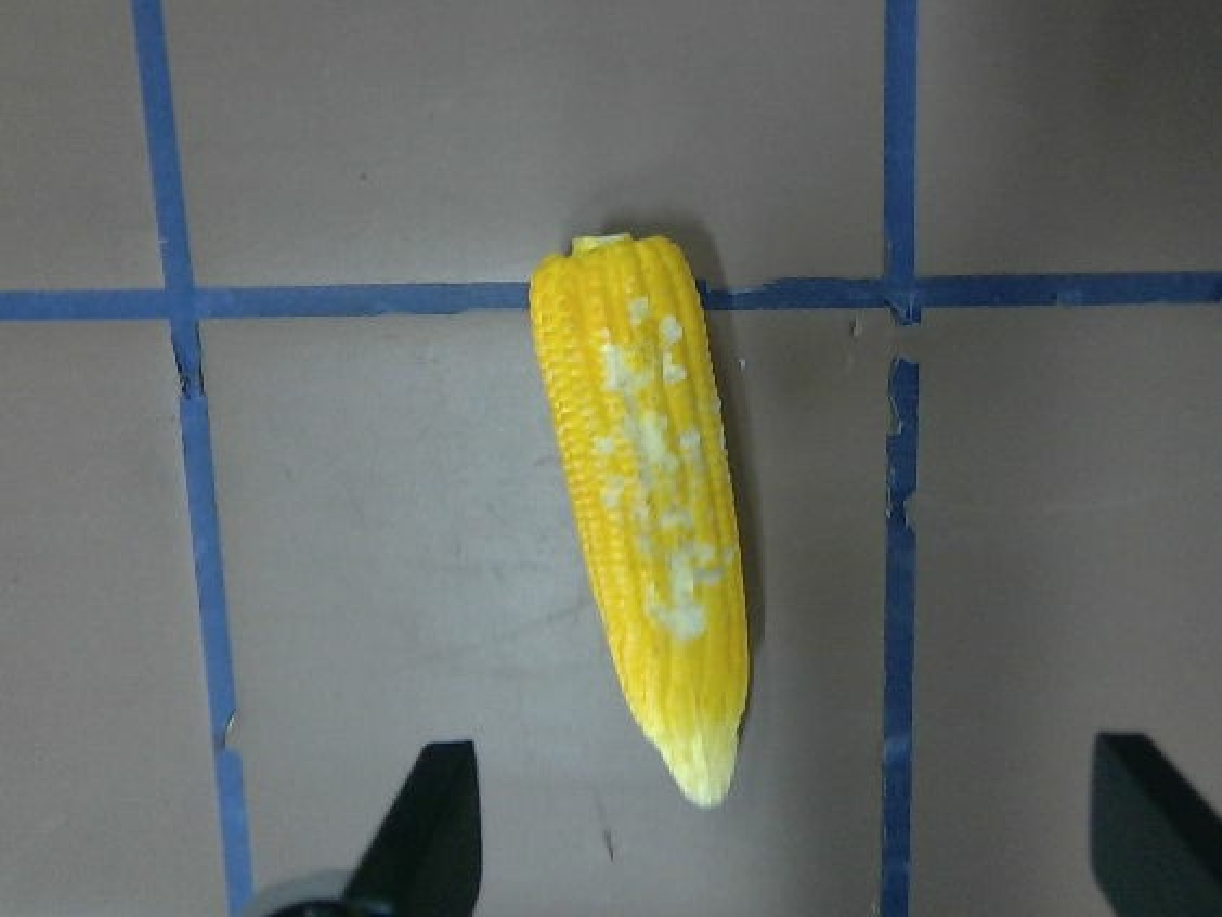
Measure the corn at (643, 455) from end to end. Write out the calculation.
Real size: about 18.5 cm
Opposite edges: (600, 237), (714, 804)
Apparent size = sqrt((714 - 600)^2 + (804 - 237)^2) = 578 px
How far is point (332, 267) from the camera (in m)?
0.33
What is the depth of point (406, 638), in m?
0.35
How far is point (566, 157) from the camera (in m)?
0.32
